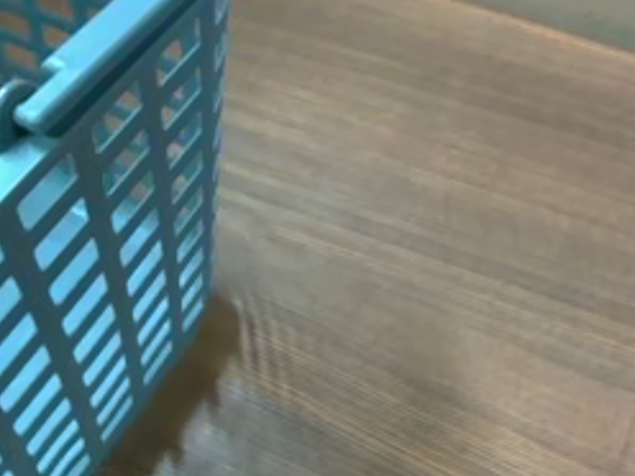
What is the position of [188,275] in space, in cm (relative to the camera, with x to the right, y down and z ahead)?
(-6.3, 1.8, 40.0)

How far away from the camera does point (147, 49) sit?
0.767 ft

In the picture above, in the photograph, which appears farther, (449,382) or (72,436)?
(449,382)

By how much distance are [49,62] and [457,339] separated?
0.332 m

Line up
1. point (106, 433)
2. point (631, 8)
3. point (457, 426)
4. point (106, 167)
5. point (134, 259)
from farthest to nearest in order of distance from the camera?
point (631, 8) → point (457, 426) → point (106, 433) → point (134, 259) → point (106, 167)

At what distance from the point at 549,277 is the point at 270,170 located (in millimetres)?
195

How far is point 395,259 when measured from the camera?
0.527 meters

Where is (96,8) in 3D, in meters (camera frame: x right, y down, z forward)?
(-0.109, -0.112, 0.404)

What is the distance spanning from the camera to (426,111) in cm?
60.8

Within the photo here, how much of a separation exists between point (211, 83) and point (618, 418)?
0.295m

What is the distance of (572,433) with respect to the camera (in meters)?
0.457

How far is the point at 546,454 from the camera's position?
0.450 meters

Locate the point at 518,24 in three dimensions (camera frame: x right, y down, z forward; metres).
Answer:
(0.155, -0.166, 0.668)

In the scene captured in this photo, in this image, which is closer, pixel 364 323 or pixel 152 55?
pixel 152 55

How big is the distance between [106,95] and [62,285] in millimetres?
87

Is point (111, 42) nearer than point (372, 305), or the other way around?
point (111, 42)

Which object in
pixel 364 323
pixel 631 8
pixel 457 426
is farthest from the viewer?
pixel 631 8

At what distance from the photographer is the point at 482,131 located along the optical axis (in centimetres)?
59.7

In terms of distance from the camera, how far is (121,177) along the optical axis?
29.2 centimetres

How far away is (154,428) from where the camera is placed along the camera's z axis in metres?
0.453

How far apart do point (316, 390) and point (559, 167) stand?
236mm

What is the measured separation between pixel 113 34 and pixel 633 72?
504mm

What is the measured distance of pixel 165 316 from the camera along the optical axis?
39.6 cm
